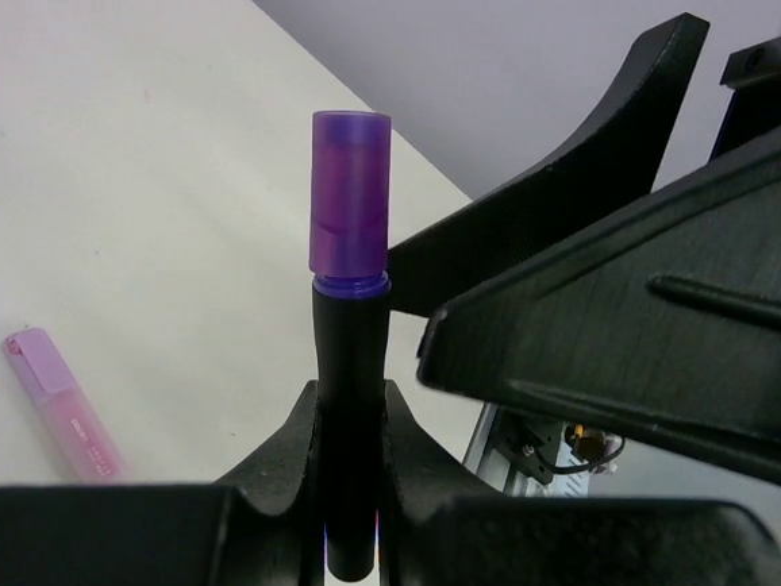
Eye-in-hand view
[INFO] the stubby purple pen cap seen at <351, 141> end-to-end length: 3.0 cm
[INFO] the stubby purple pen cap seen at <351, 141> width estimate: 1.4 cm
[INFO] farther from lens, the pale pink marker or the stubby purple pen cap seen at <351, 141>: the pale pink marker
